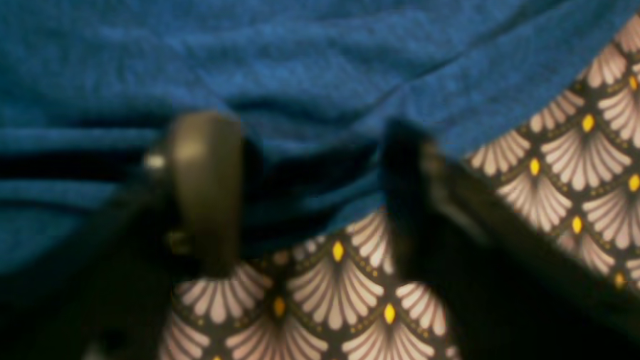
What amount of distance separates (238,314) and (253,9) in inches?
3.97

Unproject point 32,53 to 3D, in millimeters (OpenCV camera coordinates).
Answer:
(-78, -34, 103)

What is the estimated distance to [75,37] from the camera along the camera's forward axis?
0.350 ft

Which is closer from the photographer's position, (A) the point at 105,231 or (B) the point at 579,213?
(A) the point at 105,231

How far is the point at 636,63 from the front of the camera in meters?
0.159

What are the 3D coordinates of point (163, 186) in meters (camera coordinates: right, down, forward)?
(-0.033, 0.001, 0.081)

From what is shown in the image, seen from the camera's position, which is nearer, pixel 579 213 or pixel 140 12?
pixel 140 12

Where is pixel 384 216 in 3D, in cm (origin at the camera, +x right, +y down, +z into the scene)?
(2.2, 1.3, 13.7)

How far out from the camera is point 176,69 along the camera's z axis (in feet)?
0.382

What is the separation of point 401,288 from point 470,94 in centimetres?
7.3

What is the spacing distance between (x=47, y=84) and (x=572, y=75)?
17.7 centimetres

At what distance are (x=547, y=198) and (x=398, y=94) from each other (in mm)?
72

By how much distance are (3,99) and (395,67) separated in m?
0.119

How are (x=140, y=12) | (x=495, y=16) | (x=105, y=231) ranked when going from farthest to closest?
(x=495, y=16) → (x=140, y=12) → (x=105, y=231)

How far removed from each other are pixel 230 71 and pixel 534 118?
0.378ft

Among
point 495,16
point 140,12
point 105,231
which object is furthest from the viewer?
point 495,16

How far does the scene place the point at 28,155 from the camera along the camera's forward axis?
3.74 inches

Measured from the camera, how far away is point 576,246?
0.152 metres

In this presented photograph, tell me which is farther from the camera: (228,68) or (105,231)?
(228,68)

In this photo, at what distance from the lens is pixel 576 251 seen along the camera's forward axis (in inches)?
5.99

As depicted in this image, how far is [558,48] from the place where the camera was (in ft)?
0.483

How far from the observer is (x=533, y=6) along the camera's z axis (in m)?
0.147

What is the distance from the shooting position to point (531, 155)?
151 mm
